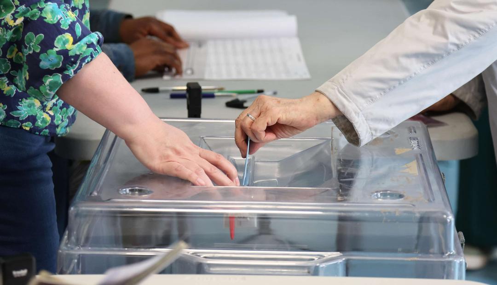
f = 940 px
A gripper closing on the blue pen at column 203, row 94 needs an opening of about 0.01 m.
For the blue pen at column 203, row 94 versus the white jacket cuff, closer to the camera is the white jacket cuff.
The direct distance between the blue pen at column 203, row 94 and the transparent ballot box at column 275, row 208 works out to 0.67 m.
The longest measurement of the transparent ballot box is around 0.54 m.
